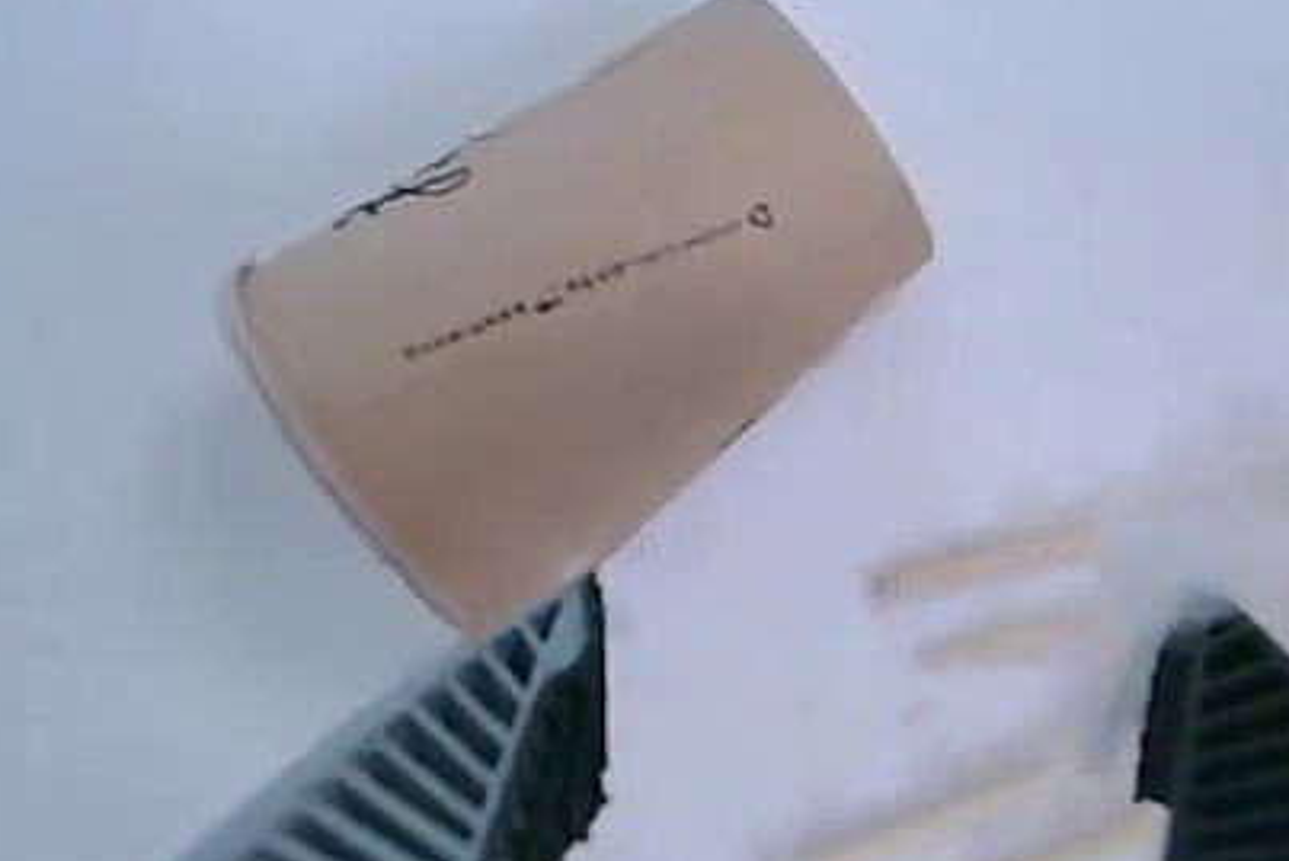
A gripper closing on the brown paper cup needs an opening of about 5.6cm.
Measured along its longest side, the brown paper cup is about 8.6cm.
